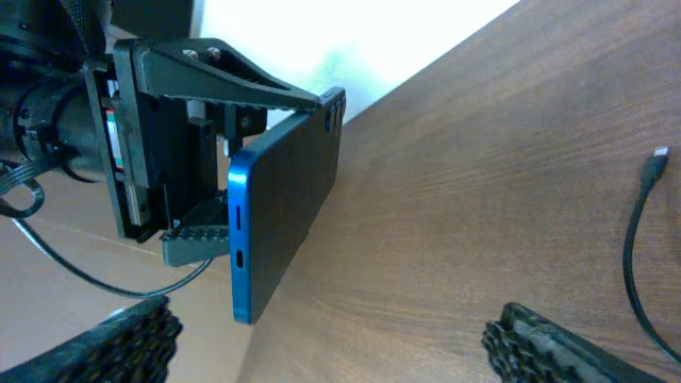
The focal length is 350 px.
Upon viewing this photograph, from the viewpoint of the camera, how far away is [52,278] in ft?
2.366

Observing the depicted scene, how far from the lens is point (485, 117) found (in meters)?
0.408

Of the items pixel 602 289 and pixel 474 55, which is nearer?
pixel 602 289

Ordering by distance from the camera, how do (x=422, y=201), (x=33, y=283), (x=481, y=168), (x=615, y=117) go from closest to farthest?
(x=615, y=117)
(x=481, y=168)
(x=422, y=201)
(x=33, y=283)

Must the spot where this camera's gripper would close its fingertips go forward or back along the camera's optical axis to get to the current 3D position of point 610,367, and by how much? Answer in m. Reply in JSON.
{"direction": "back", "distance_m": 0.036}

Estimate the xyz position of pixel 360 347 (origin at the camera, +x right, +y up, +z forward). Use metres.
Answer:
(0.030, -0.204, 0.449)

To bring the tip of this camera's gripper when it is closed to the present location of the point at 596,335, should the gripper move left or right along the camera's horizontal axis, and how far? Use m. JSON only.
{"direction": "right", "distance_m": 0.173}

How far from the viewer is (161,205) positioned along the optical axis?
204mm

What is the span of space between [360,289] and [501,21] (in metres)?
0.412

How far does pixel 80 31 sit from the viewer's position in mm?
206

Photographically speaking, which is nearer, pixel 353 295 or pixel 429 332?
pixel 429 332

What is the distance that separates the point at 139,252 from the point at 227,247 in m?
0.729

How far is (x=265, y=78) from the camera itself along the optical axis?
0.186 metres

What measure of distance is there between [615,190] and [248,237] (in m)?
0.269

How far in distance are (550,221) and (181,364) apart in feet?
2.668

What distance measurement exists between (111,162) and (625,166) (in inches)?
13.28

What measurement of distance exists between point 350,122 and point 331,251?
0.329 metres

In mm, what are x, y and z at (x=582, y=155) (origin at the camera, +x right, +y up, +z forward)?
(203, 29, 284)

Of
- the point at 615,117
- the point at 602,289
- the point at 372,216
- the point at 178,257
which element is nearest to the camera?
the point at 178,257

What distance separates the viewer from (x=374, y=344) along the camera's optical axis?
1.402 ft

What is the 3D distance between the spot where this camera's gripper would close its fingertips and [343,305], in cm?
45.5

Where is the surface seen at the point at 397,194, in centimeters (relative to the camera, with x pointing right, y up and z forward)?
(8.9, -0.5, 51.5)

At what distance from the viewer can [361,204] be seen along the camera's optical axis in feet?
1.982

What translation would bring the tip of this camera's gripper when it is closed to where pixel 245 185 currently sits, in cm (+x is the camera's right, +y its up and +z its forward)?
(-3.1, 3.6, 2.0)

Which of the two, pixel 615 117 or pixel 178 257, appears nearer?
pixel 178 257

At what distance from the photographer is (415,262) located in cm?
41.8

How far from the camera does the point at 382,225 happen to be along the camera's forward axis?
51.8cm
